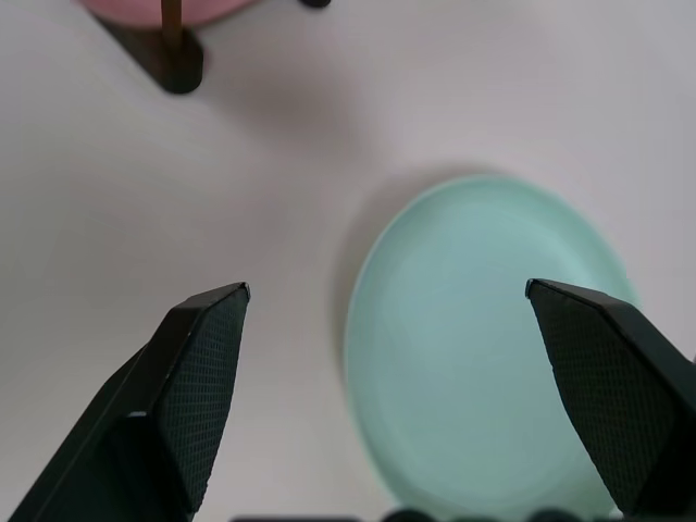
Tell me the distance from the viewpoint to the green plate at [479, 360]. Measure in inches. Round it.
9

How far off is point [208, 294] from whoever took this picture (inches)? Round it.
4

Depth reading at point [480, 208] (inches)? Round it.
10

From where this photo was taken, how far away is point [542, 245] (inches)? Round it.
10

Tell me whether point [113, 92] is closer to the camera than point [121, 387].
no

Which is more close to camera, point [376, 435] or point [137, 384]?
point [137, 384]

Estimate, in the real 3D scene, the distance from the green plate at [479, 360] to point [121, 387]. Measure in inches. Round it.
8

